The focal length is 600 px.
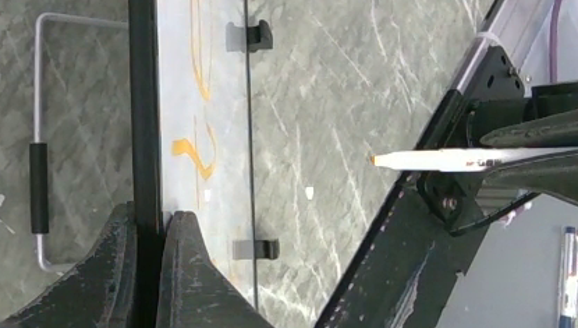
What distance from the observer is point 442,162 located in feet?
0.912

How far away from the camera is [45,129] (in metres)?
0.342

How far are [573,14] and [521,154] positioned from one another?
59.5 cm

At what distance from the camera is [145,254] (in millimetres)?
111

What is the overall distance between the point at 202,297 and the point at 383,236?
0.467 m

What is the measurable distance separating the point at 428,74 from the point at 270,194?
0.742 ft

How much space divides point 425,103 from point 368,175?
10.6 centimetres

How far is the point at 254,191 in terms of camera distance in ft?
1.477

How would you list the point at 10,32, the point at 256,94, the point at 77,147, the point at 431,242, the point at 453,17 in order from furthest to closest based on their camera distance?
the point at 453,17, the point at 431,242, the point at 256,94, the point at 77,147, the point at 10,32

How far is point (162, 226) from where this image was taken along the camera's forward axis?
121 mm

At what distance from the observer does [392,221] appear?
551 mm

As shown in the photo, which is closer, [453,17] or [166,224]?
[166,224]

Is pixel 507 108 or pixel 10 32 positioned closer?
pixel 10 32

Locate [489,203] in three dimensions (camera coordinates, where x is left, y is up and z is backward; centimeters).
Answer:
(-19.3, -3.8, -63.4)

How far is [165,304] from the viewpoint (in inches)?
3.34

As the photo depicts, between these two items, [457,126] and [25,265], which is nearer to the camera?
[25,265]

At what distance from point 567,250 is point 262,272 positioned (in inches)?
17.81

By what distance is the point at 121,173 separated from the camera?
1.234ft

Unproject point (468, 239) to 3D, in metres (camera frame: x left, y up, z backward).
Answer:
(-0.171, -0.073, -0.625)

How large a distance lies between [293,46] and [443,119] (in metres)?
0.192

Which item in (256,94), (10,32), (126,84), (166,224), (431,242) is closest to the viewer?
(166,224)

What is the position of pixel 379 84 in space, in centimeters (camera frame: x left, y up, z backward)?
(-7.7, 7.0, -55.0)

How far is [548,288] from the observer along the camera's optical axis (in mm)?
731
